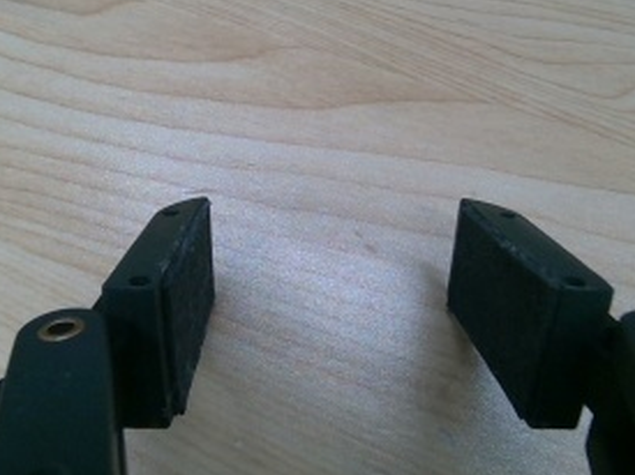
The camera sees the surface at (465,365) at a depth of 10.6 centimeters.
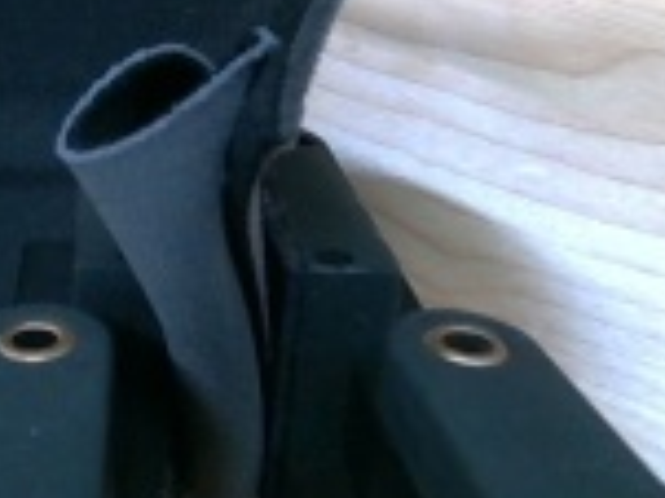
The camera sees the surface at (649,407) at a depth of 19.1 centimeters.
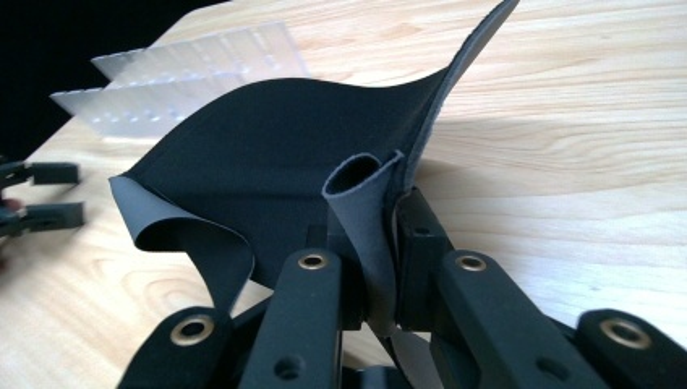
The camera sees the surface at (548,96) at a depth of 21.7 centimeters.
